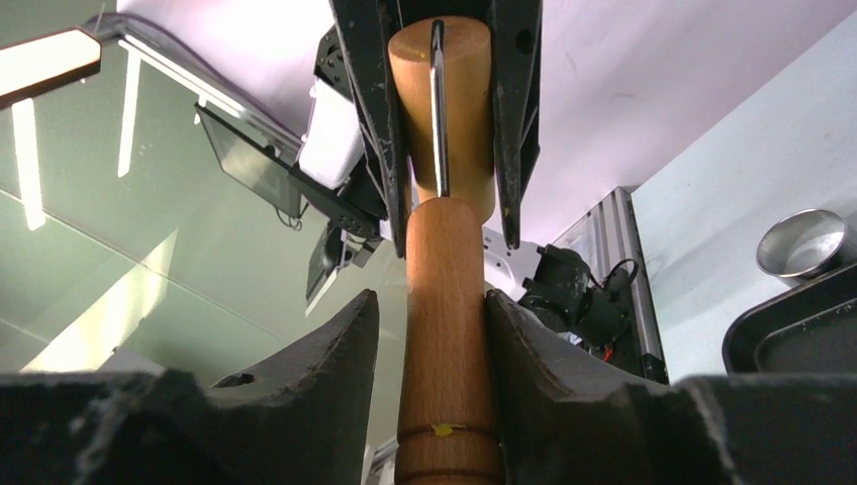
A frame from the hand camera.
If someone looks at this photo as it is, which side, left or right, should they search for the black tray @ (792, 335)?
right
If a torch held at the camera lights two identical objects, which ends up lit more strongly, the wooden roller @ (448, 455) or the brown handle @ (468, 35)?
the wooden roller
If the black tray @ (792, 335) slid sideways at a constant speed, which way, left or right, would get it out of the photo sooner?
right
